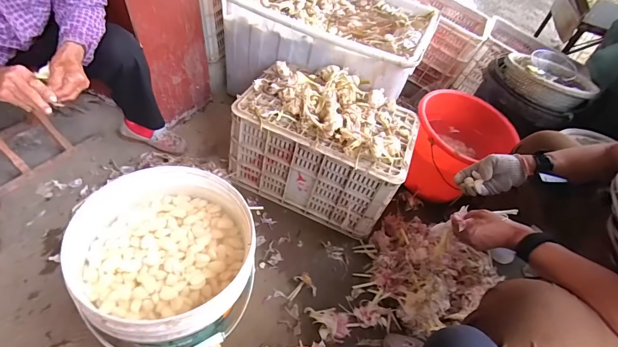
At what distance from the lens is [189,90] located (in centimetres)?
120.6

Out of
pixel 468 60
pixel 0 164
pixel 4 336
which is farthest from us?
pixel 468 60

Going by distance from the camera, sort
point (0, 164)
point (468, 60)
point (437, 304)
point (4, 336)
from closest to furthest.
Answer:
point (4, 336) < point (437, 304) < point (0, 164) < point (468, 60)

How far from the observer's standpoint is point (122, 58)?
2.680ft

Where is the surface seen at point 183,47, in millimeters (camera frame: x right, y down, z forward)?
(-419, -423, 1112)

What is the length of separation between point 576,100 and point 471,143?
1.049 ft

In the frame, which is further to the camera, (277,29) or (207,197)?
(277,29)

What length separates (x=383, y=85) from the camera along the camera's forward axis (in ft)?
3.44

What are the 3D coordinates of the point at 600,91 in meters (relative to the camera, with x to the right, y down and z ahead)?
(0.960, -0.272, 1.096)

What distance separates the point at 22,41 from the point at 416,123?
3.312 feet

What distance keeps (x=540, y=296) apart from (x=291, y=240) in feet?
2.16

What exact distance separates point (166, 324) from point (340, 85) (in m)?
0.75

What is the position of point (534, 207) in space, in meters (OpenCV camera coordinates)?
(0.546, 0.083, 0.807)

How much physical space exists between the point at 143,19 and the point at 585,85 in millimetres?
1401

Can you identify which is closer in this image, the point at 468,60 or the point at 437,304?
the point at 437,304

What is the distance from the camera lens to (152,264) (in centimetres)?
58.8

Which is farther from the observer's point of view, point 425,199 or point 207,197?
point 425,199

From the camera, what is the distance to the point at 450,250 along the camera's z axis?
101.3cm

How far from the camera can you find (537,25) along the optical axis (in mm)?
2154

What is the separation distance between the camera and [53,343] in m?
0.73

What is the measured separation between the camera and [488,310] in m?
0.55

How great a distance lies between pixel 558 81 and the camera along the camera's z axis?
41.41 inches

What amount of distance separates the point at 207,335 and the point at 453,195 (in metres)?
0.82
